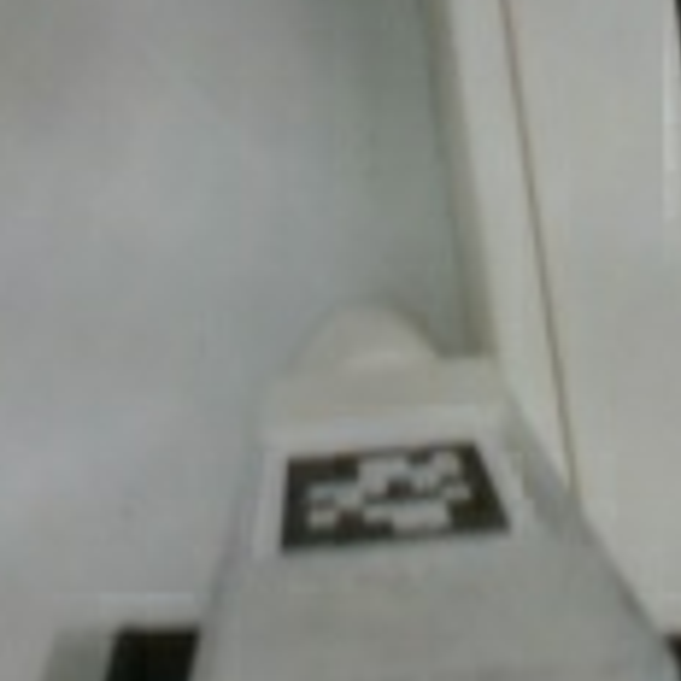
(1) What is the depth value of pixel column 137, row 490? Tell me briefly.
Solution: The estimated depth of pixel column 137, row 490 from the camera is 153 mm.
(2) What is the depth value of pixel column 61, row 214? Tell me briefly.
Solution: The estimated depth of pixel column 61, row 214 from the camera is 148 mm.
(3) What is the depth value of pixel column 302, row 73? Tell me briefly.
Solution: The estimated depth of pixel column 302, row 73 from the camera is 145 mm.
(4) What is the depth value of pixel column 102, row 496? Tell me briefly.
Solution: The estimated depth of pixel column 102, row 496 from the camera is 153 mm.
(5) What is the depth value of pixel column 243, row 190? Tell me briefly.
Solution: The estimated depth of pixel column 243, row 190 from the camera is 147 mm.
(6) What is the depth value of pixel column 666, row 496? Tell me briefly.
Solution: The estimated depth of pixel column 666, row 496 from the camera is 123 mm.
